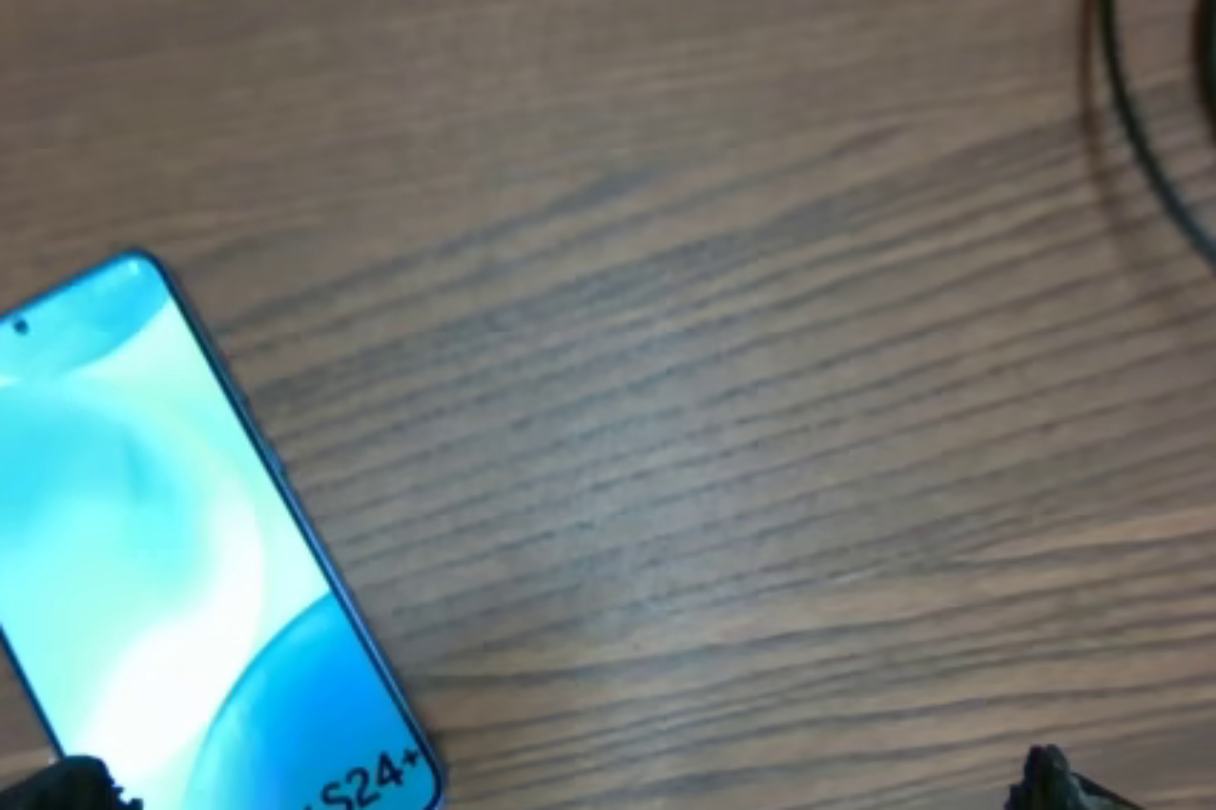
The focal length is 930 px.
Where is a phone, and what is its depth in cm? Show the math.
Position in the image: (195, 656)
Edges: (21, 676), (309, 524)
Span in the image = √((309 − 21)² + (676 − 524)²) = 326 px
True span ≈ 7.6 cm
Distance from the camera = focal length × true span ÷ span in the image = 930 × 7.6 ÷ 326 = 21.7 cm
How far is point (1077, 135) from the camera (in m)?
0.26
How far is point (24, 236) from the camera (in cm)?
24.2
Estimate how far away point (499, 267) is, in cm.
24.7
